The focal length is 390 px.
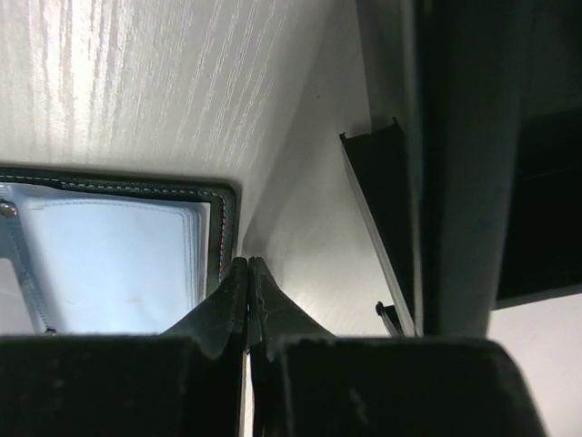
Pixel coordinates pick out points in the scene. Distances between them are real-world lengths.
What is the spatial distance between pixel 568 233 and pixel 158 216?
0.128 m

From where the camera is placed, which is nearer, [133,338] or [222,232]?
[133,338]

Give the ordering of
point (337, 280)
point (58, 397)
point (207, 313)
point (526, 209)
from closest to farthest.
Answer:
1. point (58, 397)
2. point (207, 313)
3. point (526, 209)
4. point (337, 280)

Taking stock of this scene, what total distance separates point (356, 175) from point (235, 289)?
0.145 feet

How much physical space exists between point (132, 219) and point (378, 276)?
102 mm

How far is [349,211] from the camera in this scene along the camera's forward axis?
147mm

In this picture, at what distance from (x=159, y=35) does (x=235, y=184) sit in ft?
0.169

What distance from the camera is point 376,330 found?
0.634ft

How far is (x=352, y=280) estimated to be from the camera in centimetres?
17.0

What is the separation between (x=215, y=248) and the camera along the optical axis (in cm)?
14.4

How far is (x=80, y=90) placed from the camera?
0.355 ft

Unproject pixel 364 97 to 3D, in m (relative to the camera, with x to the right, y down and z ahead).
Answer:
(0.021, -0.036, 0.120)

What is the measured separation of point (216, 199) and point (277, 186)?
0.021 m

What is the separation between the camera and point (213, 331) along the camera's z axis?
77 mm

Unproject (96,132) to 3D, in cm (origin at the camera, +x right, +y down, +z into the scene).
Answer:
(-6.0, -2.7, 11.7)

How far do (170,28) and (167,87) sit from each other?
0.053 ft

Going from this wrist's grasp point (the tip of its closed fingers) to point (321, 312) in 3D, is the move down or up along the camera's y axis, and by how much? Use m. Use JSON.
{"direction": "down", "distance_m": 0.026}

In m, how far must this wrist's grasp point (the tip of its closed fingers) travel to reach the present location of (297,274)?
0.026

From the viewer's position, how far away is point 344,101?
120 mm

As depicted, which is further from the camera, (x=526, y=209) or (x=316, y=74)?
(x=526, y=209)

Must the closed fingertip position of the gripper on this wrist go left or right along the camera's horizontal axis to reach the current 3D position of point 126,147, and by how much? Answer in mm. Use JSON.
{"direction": "left", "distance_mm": 36}

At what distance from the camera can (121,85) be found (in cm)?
10.9

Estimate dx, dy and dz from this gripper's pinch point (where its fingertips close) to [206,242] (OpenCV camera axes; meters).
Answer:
(-0.014, -0.009, -0.007)

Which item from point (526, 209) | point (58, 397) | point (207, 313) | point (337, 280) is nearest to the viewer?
point (58, 397)

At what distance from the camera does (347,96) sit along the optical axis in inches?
4.67

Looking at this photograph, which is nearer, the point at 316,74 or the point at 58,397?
the point at 58,397

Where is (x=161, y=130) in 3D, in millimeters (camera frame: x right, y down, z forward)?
(-40, -27, 119)
